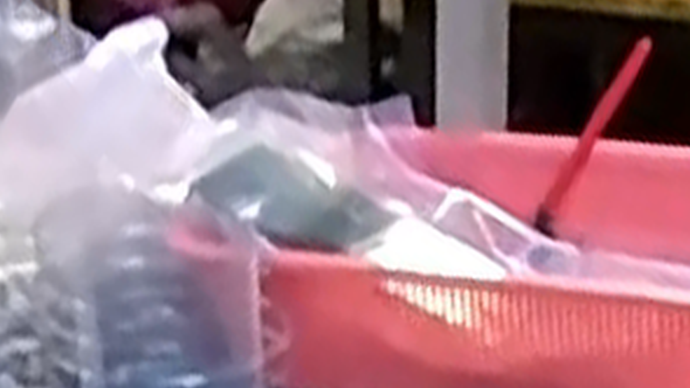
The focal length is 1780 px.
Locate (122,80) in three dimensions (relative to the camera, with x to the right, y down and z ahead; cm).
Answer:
(-9.8, -5.0, 79.2)

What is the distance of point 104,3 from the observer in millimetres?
2050

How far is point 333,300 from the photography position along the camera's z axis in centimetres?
75.5

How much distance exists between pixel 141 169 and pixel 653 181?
0.267 metres

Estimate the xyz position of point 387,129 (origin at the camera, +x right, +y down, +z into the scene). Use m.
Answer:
(0.021, -0.033, 0.906)

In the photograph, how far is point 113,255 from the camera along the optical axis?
734 mm

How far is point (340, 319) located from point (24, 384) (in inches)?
5.30

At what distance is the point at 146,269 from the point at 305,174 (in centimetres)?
11.7

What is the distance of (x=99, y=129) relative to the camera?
0.819m

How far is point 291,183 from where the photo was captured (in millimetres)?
804

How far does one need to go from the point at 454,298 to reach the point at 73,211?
0.544 ft

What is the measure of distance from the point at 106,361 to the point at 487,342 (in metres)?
0.170

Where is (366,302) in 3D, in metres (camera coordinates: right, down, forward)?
(0.009, 0.047, 0.764)

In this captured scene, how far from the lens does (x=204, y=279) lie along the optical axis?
73.4cm

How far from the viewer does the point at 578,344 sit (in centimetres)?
73.2

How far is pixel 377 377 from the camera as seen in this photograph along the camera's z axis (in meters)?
0.773

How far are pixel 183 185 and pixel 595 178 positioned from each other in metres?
0.245

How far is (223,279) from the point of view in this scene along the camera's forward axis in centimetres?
73.2
